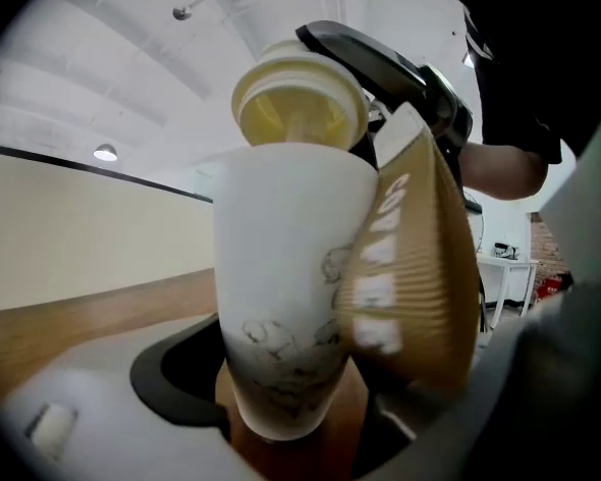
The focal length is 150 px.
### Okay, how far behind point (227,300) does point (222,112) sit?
About 203 cm.

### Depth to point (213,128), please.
About 213 cm.

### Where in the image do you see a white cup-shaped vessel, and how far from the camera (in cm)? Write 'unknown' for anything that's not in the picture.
(284,286), 6 cm

